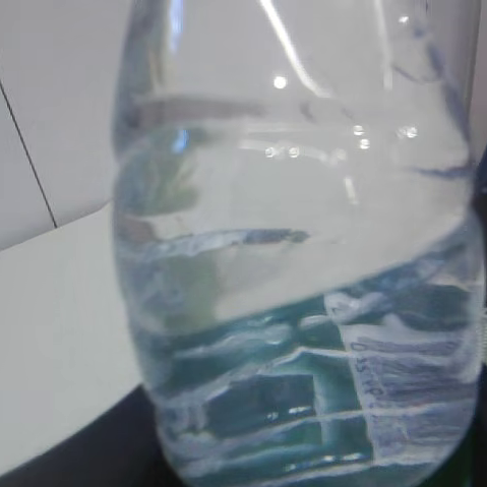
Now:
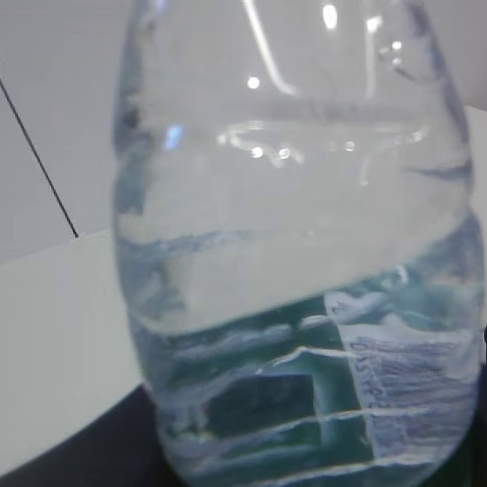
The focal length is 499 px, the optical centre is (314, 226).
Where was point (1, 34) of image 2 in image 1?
out of view
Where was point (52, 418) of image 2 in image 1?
out of view
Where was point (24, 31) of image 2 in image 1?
out of view
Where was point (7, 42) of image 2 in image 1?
out of view
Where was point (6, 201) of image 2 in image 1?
out of view
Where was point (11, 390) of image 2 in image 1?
out of view
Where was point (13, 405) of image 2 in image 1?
out of view
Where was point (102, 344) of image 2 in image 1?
out of view
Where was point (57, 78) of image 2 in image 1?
out of view
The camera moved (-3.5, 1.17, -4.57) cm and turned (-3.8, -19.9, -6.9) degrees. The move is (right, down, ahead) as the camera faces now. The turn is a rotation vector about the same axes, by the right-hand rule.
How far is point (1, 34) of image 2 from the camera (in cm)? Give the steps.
Same point in image 1: out of view, so can't triangulate
Estimated depth ≈ 74.0 cm
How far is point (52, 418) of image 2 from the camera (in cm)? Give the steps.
Same point in image 1: out of view, so can't triangulate
Estimated depth ≈ 58.6 cm
